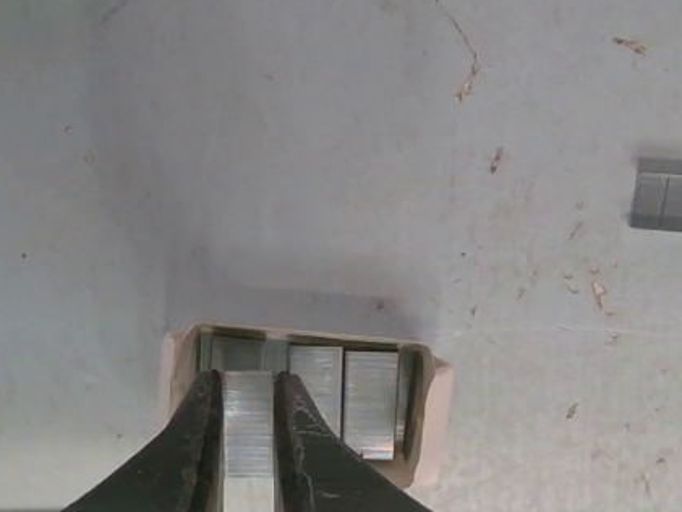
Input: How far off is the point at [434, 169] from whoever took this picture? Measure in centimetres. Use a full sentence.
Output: The z-distance from the camera to the point at [434, 169] is 16.5 centimetres.
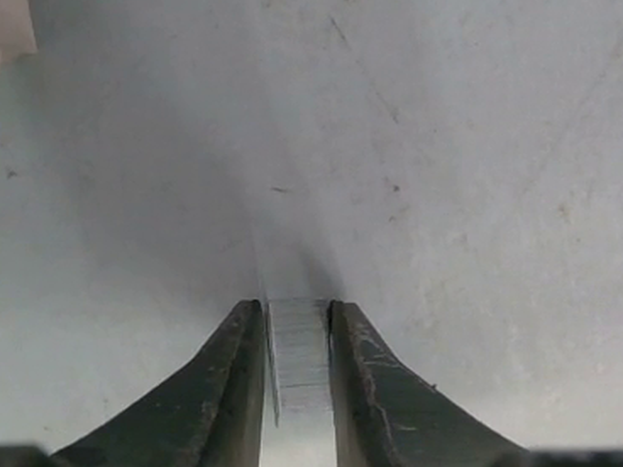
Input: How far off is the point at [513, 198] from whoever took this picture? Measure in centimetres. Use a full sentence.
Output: The z-distance from the camera to the point at [513, 198] is 14.7 centimetres.
